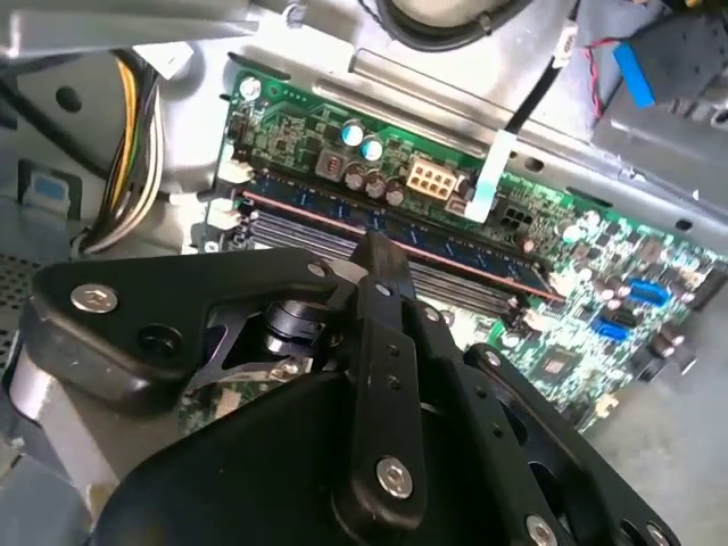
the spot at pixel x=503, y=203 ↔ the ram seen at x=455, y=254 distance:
3.7 cm
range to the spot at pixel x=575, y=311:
22.8 cm
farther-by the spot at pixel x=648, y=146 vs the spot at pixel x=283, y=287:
6.4 cm
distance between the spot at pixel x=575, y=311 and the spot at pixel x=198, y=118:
20.0 cm
